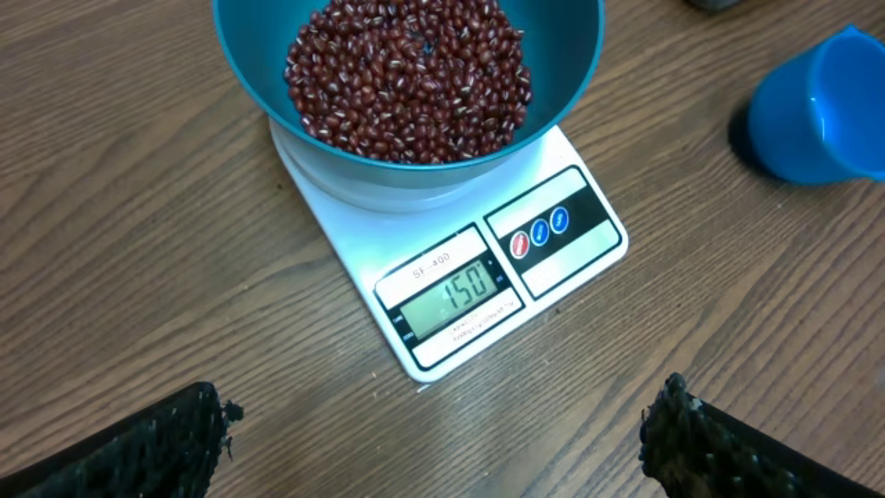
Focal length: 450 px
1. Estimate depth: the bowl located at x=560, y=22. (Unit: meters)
0.222 m.
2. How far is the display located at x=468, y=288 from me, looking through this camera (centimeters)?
Looks like 24.7 cm.
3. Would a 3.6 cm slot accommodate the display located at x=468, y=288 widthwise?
Yep
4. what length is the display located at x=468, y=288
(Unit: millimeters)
I make the display located at x=468, y=288 about 51 mm.
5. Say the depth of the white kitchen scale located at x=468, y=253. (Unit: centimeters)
The white kitchen scale located at x=468, y=253 sits about 25.0 cm away.
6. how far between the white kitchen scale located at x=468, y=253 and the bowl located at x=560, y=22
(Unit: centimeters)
Straight line: 12.7 cm.
